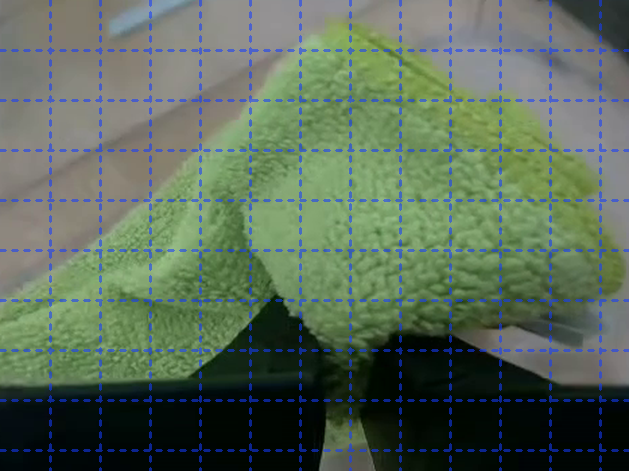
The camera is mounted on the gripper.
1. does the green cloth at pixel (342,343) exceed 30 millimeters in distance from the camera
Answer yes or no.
Yes.
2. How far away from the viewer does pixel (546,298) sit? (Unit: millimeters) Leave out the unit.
74
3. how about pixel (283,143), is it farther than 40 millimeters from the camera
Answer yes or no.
Yes.
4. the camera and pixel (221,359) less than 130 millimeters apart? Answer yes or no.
Yes.
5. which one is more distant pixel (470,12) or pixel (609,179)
pixel (470,12)
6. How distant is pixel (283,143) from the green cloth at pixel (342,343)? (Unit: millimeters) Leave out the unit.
40
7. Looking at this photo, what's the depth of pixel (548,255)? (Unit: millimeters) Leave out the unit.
71
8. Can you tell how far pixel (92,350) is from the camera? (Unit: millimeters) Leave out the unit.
107
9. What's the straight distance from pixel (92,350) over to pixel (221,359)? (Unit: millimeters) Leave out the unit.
63
